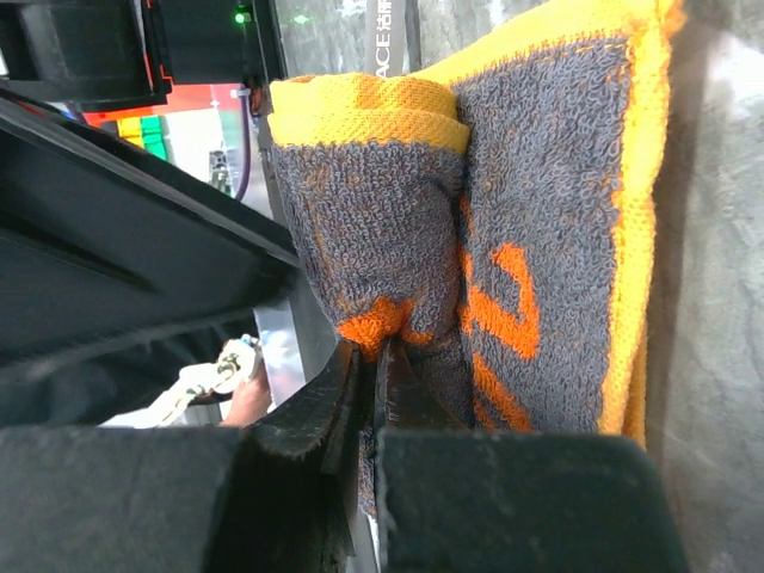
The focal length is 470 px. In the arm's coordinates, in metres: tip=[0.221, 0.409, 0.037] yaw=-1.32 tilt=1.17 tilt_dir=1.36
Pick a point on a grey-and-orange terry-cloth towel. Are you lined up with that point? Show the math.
Grey-and-orange terry-cloth towel: pixel (468, 203)
Going straight down, the gripper lands at: (429, 328)
Error right in the image ~ 0.017 m
Error up in the image ~ 0.047 m
Image right, in the arm's axes = (cos(yaw), sin(yaw)) = (cos(-1.32), sin(-1.32)) = (0.248, -0.969)
Image up, in the arm's axes = (-sin(yaw), cos(yaw)) = (0.969, 0.248)
Move = error right * image right + error up * image up = 0.017 * (0.248, -0.969) + 0.047 * (0.969, 0.248) = (0.050, -0.005) m
Goal = tip + move = (0.221, 0.409) + (0.050, -0.005) = (0.271, 0.404) m
Length of the move = sqrt(0.050**2 + (-0.005)**2) = 0.050 m
Lined up (within 0.02 m)? 0.050 >= 0.02, so no
